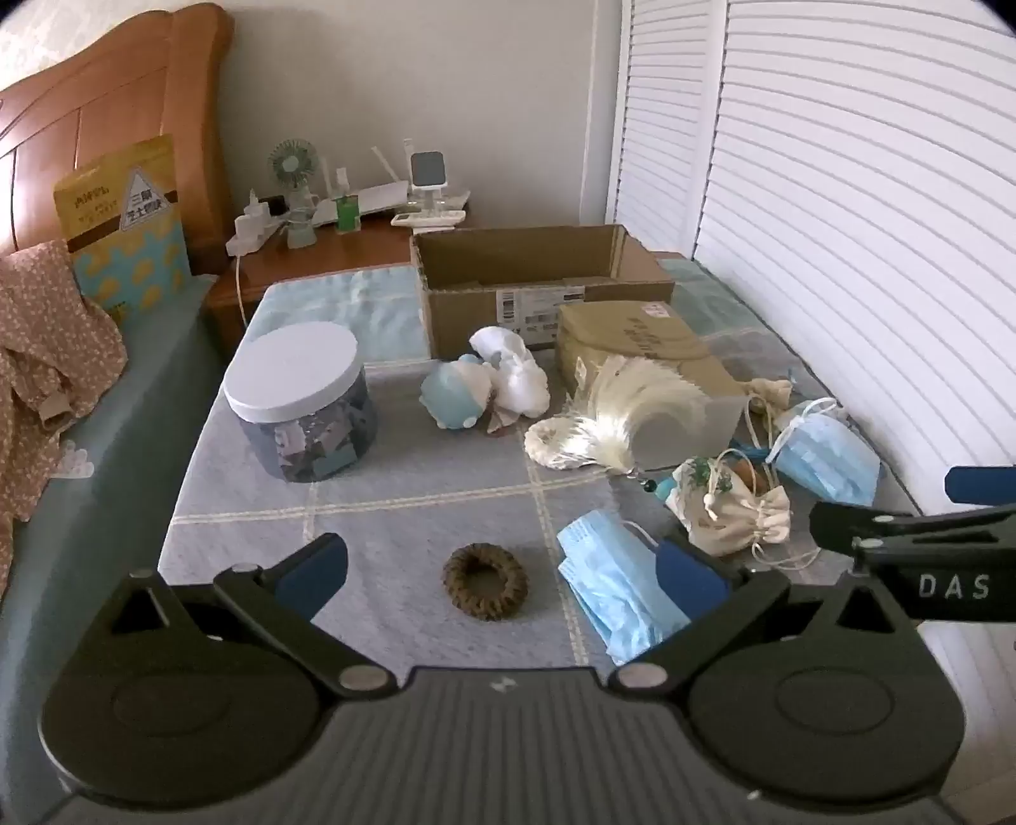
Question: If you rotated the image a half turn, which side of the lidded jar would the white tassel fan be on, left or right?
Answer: left

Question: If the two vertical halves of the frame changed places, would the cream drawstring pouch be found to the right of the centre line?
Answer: no

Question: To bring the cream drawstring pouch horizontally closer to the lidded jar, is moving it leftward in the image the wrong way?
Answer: no

